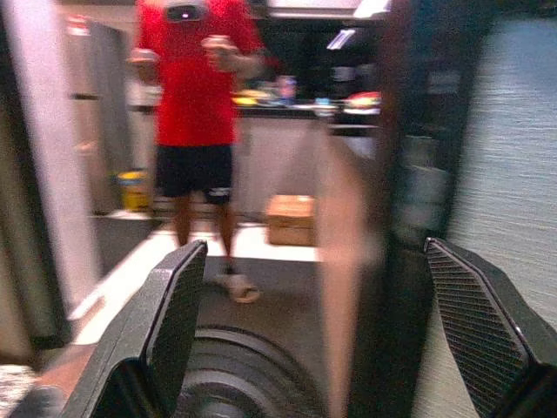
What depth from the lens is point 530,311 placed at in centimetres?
7.5

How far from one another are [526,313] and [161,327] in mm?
78

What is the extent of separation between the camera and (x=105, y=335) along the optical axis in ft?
0.23

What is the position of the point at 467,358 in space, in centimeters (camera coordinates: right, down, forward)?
(4.7, 3.8, 8.7)

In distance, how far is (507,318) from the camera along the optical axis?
7.5cm

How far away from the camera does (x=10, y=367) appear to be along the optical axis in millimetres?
1022

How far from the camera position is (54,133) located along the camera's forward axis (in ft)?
3.44

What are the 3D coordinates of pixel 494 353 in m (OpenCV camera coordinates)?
(0.048, 0.033, 0.077)

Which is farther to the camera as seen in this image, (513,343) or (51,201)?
(51,201)

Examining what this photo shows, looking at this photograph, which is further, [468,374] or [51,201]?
[51,201]

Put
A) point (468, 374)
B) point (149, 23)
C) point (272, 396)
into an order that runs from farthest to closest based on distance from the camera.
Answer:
1. point (149, 23)
2. point (272, 396)
3. point (468, 374)

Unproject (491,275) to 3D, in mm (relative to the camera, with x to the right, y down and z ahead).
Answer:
(52, 18, 86)

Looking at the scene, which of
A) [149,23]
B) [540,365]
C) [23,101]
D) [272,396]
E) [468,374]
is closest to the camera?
[540,365]

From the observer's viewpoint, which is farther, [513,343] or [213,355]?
[213,355]

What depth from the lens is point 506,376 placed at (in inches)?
2.86

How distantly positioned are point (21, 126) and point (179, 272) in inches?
43.82

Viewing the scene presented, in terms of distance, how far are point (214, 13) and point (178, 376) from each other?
4.199 feet

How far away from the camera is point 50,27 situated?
102.5cm

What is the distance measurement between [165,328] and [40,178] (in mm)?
1135

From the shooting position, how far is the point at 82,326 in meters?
1.19

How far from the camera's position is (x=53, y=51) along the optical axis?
40.88 inches

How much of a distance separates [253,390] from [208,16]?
111.6 cm

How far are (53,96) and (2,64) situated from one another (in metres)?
0.15
